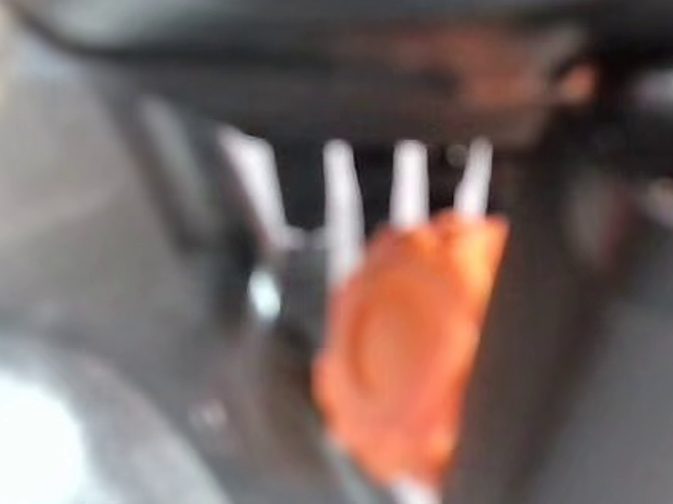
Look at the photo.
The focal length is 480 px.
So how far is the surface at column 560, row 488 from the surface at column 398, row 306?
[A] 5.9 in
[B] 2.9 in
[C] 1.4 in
B
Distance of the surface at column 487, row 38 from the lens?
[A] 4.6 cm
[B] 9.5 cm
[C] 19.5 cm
A
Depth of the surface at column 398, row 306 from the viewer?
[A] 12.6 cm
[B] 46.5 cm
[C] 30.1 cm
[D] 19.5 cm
A
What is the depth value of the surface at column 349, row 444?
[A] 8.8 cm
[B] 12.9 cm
B
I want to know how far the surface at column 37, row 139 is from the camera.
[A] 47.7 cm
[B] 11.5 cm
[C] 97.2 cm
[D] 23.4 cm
D
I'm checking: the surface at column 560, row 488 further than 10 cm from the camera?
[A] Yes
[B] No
B
